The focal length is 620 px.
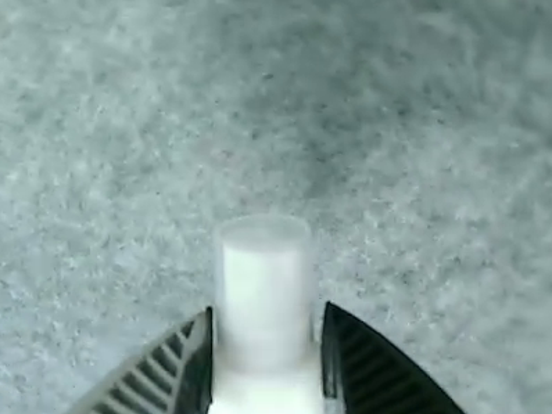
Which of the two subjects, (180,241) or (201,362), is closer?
(201,362)

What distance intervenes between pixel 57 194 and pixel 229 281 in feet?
0.275

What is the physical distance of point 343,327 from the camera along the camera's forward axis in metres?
0.127

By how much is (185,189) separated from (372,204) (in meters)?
0.053

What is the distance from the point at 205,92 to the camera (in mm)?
172

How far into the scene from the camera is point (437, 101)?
0.531ft

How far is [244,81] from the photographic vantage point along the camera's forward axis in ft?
0.555

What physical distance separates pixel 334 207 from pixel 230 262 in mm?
56

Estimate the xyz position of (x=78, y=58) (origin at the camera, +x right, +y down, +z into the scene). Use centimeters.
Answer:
(-5.4, -4.0, 17.6)

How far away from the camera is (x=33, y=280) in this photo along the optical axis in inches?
7.59

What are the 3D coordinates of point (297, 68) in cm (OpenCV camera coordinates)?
(0.6, -3.6, 16.6)

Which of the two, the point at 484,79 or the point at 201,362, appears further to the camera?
the point at 484,79

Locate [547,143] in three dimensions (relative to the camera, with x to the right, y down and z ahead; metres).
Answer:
(0.069, -0.016, 0.160)

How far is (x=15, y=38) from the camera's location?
179 millimetres

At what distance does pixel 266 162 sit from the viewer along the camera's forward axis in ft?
0.567

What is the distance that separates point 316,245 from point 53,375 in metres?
0.097

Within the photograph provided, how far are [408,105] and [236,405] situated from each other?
0.286ft

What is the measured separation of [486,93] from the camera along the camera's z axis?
16.0 cm

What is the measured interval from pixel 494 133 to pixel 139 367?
10.6cm

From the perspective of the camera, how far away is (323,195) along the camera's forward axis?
172mm

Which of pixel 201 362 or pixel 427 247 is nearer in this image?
pixel 201 362
